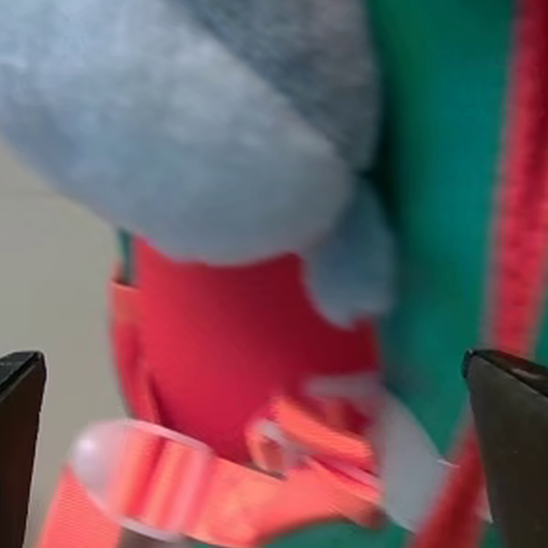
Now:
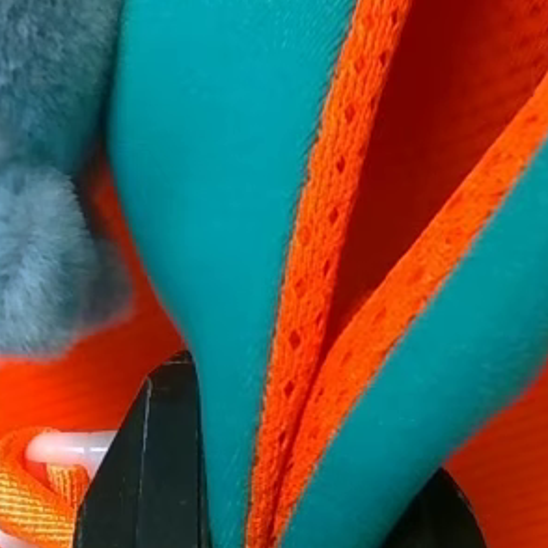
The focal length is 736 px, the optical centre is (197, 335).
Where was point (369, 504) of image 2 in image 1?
moved
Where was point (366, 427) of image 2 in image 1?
moved
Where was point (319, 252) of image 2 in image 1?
moved
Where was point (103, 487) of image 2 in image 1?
on the gripper
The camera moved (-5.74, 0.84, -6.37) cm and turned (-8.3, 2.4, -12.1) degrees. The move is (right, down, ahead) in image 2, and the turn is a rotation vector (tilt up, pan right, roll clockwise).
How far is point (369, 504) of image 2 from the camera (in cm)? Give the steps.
In image 1: it moved, so can't triangulate
Depth by eye: about 7.4 cm
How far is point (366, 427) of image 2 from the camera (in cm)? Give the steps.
In image 1: it moved, so can't triangulate
Depth by eye: about 7.1 cm
